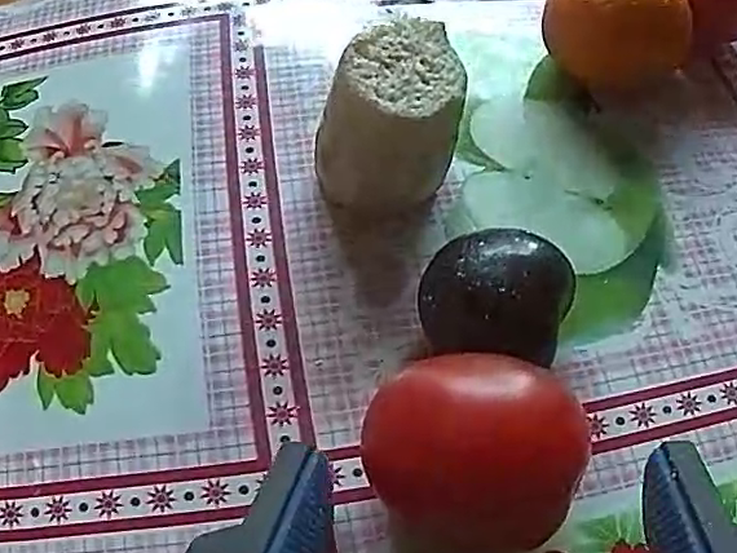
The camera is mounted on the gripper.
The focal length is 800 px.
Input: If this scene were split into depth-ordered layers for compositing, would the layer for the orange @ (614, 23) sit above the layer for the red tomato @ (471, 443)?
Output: no
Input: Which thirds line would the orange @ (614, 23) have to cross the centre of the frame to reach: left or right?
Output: left
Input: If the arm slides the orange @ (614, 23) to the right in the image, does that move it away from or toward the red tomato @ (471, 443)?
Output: away from
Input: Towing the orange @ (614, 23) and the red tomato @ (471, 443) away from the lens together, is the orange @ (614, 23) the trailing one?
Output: no
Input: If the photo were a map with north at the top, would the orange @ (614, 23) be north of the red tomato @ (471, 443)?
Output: yes
